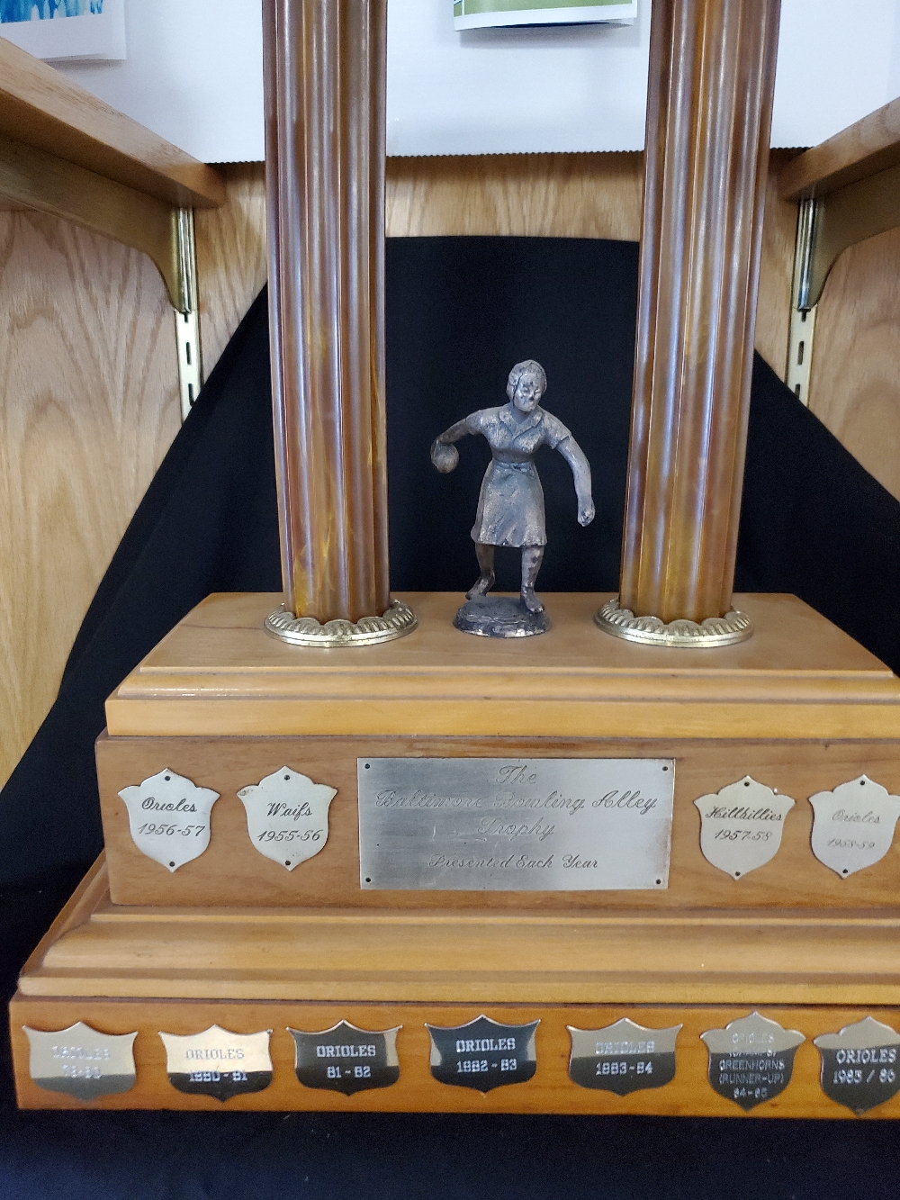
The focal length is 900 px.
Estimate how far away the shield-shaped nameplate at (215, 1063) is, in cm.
34.4
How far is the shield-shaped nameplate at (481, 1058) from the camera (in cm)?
34.2
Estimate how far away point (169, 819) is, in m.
0.352
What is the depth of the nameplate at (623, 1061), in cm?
34.2
